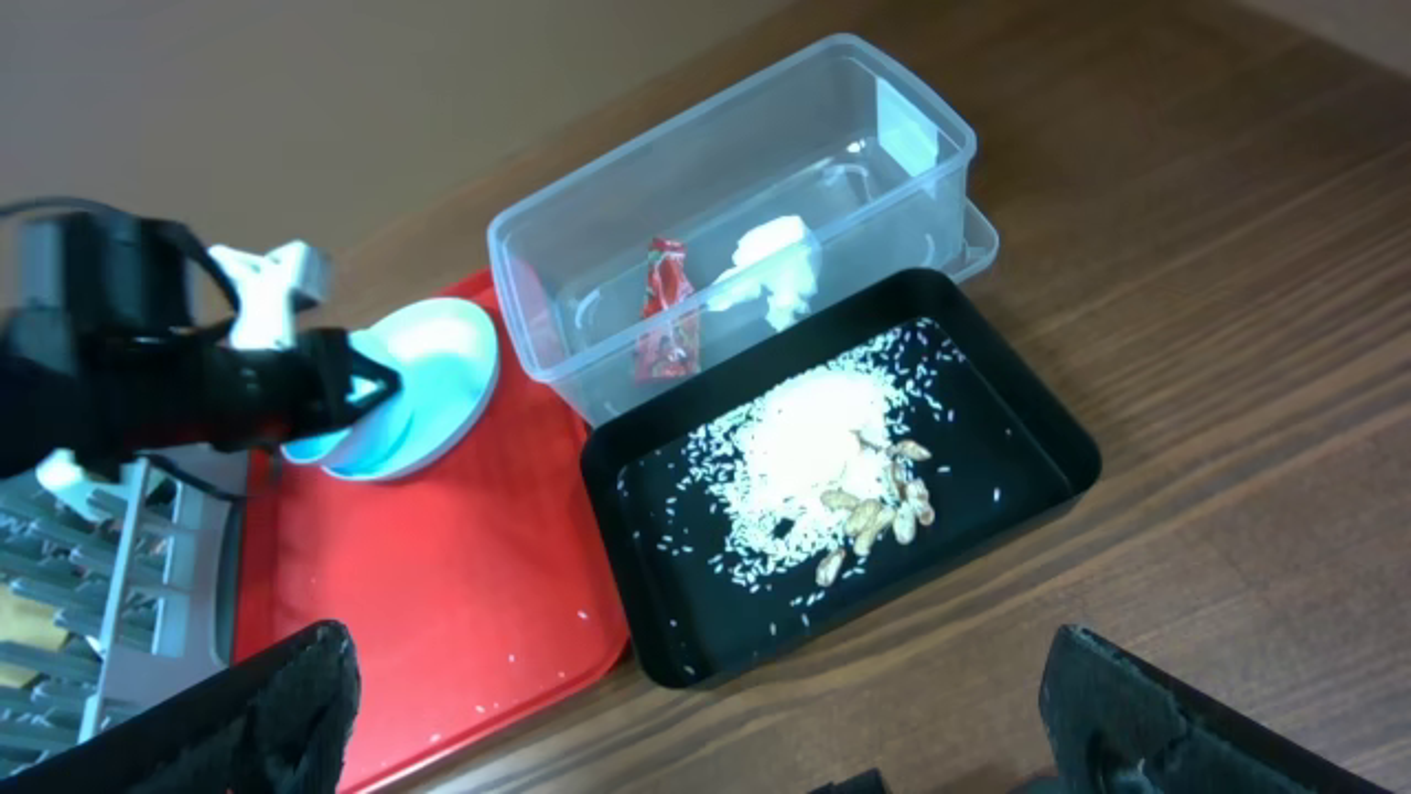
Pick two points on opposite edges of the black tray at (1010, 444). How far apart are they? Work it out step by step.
True span ≈ 26.9 cm
Opposite edges: (616, 575), (1028, 369)
Span in the image = √((1028 - 616)² + (575 - 369)²) = 461 px
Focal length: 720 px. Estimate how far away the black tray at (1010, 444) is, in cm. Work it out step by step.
Depth = focal length × true span / span in the image = 720 × 26.9 / 461 = 42.0 cm
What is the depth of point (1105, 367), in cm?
42.7
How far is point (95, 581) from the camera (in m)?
0.592
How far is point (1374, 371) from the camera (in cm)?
37.6
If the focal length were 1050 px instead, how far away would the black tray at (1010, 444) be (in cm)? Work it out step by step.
Depth = focal length × true span / span in the image = 1050 × 26.9 / 461 = 61.3 cm
